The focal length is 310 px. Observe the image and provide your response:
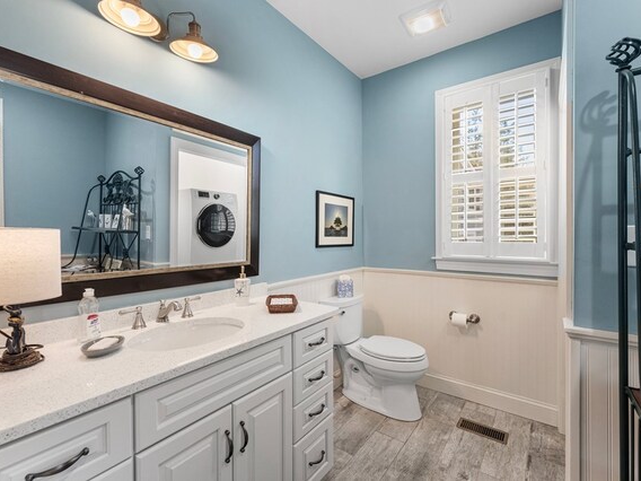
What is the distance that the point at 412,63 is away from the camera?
264 cm

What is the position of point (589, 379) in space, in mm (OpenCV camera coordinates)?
(1012, 524, 1151)

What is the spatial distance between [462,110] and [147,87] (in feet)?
7.20

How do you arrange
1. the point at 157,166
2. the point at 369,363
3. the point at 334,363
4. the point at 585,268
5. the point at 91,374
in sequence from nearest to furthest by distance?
the point at 91,374, the point at 585,268, the point at 157,166, the point at 369,363, the point at 334,363

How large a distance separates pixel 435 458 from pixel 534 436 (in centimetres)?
73

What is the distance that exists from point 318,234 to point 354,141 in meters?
1.04

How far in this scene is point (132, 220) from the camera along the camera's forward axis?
1361mm

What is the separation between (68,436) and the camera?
0.73 metres

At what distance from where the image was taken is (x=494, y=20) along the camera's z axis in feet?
7.03

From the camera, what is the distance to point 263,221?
1978mm

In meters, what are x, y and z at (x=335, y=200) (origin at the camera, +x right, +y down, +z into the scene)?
(0.13, -0.34, 2.59)

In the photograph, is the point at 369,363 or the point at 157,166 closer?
the point at 157,166

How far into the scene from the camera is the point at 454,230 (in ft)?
8.03

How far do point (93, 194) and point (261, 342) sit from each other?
2.98 feet

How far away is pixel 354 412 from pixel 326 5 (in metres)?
2.82

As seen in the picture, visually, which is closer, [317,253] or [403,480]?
[403,480]

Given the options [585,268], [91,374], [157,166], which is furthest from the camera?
[157,166]

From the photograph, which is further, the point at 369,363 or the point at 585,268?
the point at 369,363

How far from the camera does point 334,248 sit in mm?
2592

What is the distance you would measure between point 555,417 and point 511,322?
0.65m

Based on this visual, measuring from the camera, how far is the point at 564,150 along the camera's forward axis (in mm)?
1525

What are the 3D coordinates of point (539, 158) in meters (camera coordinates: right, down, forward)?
(1.50, -0.56, 2.10)

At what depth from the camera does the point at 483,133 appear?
91.8 inches
